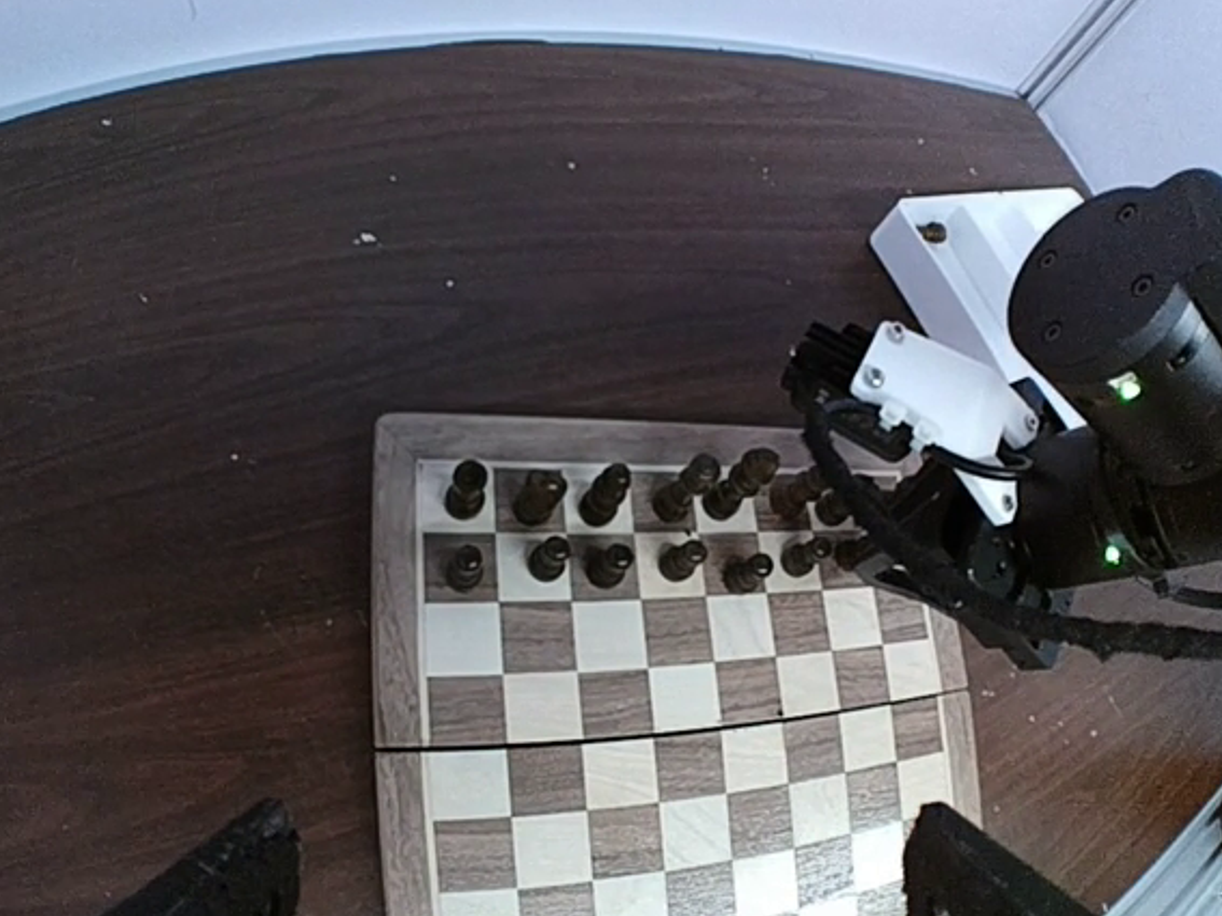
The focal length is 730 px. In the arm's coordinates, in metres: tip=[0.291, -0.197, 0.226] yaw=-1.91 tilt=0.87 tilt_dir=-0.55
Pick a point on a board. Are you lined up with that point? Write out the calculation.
Board: at (647, 774)
Spot straight below the gripper: (484, 805)
Error right in the picture ≈ 0.067 m
Error up in the picture ≈ 0.014 m
Picture right, in the arm's axes = (cos(yaw), sin(yaw)) = (cos(-1.91), sin(-1.91)) = (-0.333, -0.943)
Picture up, in the arm's axes = (-sin(yaw), cos(yaw)) = (0.943, -0.333)
Move = error right · picture right + error up · picture up = 0.067 · (-0.333, -0.943) + 0.014 · (0.943, -0.333) = (-0.009, -0.068) m
Goal = tip + move = (0.291, -0.197) + (-0.009, -0.068) = (0.282, -0.265) m
Length of the move = √((-0.009)² + (-0.068)²) = 0.069 m
Lined up (within 0.02 m)? 0.069 ≥ 0.02, so no
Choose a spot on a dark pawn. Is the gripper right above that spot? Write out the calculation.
Dark pawn: at (604, 498)
Spot straight below the gripper: (484, 805)
Error right in the picture ≈ 0.040 m
Error up in the picture ≈ 0.123 m
Picture right, in the arm's axes = (cos(yaw), sin(yaw)) = (cos(-1.91), sin(-1.91)) = (-0.333, -0.943)
Picture up, in the arm's axes = (-sin(yaw), cos(yaw)) = (0.943, -0.333)
Move = error right · picture right + error up · picture up = 0.040 · (-0.333, -0.943) + 0.123 · (0.943, -0.333) = (0.103, -0.079) m
Goal = tip + move = (0.291, -0.197) + (0.103, -0.079) = (0.394, -0.276) m
Length of the move = √(0.103² + (-0.079)²) = 0.130 m
Lined up (within 0.02 m)? 0.130 ≥ 0.02, so no
